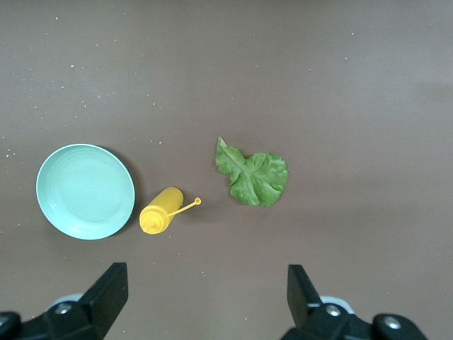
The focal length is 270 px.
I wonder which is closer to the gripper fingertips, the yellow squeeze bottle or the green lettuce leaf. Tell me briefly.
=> The yellow squeeze bottle.
